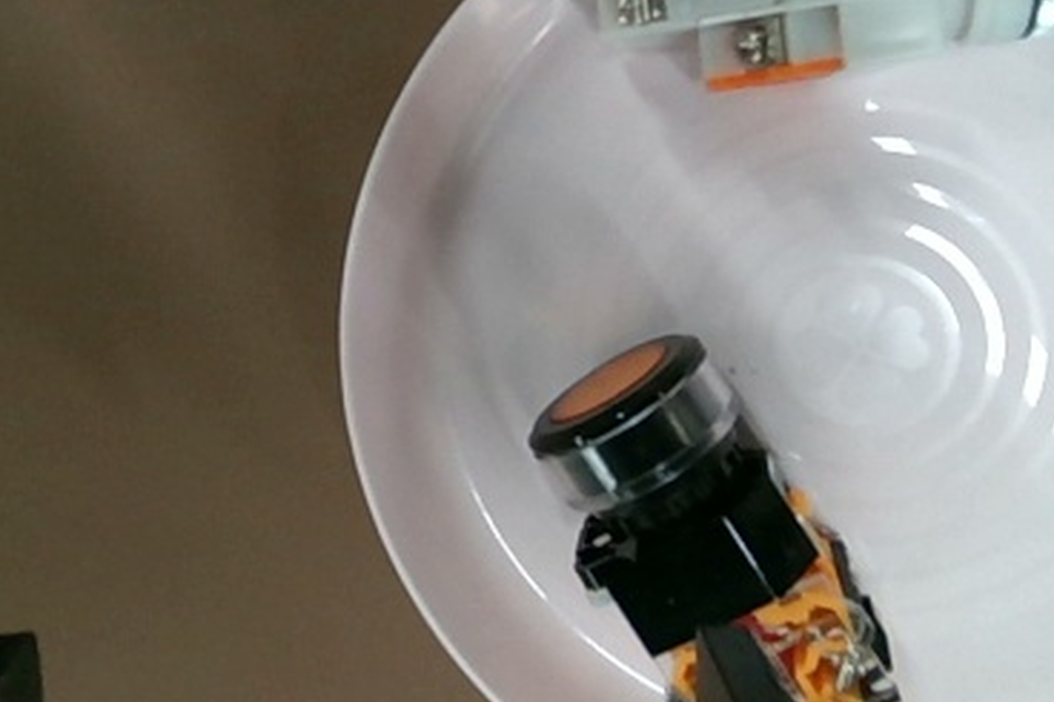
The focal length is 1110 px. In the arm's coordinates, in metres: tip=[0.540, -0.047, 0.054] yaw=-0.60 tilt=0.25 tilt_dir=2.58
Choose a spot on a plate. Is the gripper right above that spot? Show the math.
Plate: at (436, 502)
Where the gripper would land: (446, 526)
Error right in the image ≈ -0.003 m
Error up in the image ≈ 0.004 m
Image right, in the arm's axes = (cos(yaw), sin(yaw)) = (cos(-0.60), sin(-0.60)) = (0.825, -0.565)
Image up, in the arm's axes = (-sin(yaw), cos(yaw)) = (0.565, 0.825)
Move = error right * image right + error up * image up = -0.003 * (0.825, -0.565) + 0.004 * (0.565, 0.825) = (0.000, 0.005) m
Goal = tip + move = (0.540, -0.047) + (0.000, 0.005) = (0.540, -0.042) m
Length of the move = sqrt(0.000^2 + 0.005^2) = 0.005 m
Lined up (within 0.02 m)? 0.005 < 0.02, so yes
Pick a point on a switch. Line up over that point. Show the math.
Switch: at (700, 531)
Where the gripper would land: (446, 526)
Error right in the image ≈ 0.047 m
Error up in the image ≈ 0.009 m
Image right, in the arm's axes = (cos(yaw), sin(yaw)) = (cos(-0.60), sin(-0.60)) = (0.825, -0.565)
Image up, in the arm's axes = (-sin(yaw), cos(yaw)) = (0.565, 0.825)
Move = error right * image right + error up * image up = 0.047 * (0.825, -0.565) + 0.009 * (0.565, 0.825) = (0.044, -0.019) m
Goal = tip + move = (0.540, -0.047) + (0.044, -0.019) = (0.584, -0.066) m
Length of the move = sqrt(0.044^2 + (-0.019)^2) = 0.048 m
Lined up to begin with (within 0.02 m)? 0.048 >= 0.02, so no
